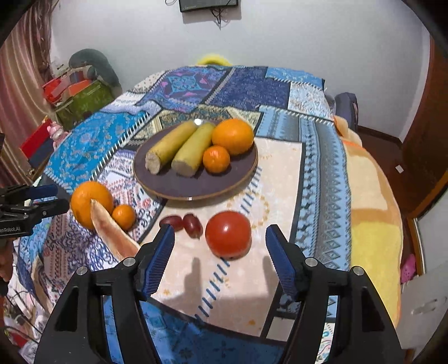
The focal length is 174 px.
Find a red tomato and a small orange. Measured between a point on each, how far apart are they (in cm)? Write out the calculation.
Red tomato: at (228, 235), depth ≈ 15.7 cm
Small orange: at (216, 158), depth ≈ 22.6 cm
Offset in the image plane ≈ 8.2 cm
Depth offset = 22.6 − 15.7 = 6.9 cm
Distance = √(offset in the image plane² + depth offset²) = √(8.2² + 6.9²) = 10.7 cm
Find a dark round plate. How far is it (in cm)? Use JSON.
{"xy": [195, 184], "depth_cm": 23.3}
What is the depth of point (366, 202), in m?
0.195
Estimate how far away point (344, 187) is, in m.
0.213
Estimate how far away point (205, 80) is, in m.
0.476
